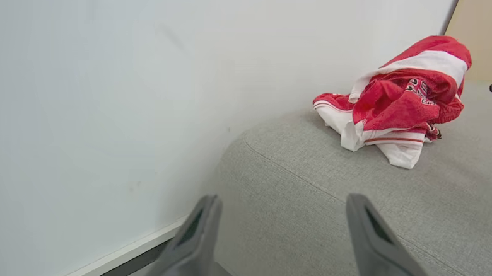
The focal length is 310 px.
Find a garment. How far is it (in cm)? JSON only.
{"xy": [403, 98], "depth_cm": 37.7}
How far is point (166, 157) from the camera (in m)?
0.550
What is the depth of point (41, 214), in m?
0.425
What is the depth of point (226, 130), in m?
0.637
